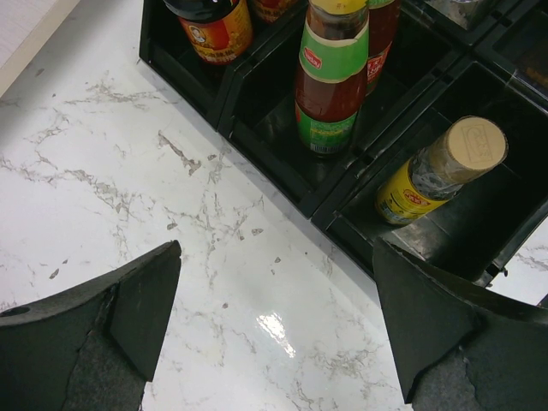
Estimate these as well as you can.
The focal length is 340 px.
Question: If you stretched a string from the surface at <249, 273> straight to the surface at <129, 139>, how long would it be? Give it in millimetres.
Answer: Approx. 191 mm

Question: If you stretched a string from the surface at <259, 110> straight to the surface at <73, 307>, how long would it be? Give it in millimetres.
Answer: Approx. 274 mm

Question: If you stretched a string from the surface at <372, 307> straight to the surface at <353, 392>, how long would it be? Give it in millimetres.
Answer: Approx. 73 mm

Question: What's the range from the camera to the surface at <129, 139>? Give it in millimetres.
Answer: Approx. 355 mm

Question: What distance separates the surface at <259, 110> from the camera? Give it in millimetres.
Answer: Approx. 323 mm

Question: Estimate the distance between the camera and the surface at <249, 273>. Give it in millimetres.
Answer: Approx. 314 mm

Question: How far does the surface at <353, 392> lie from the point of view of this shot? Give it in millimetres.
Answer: Approx. 286 mm

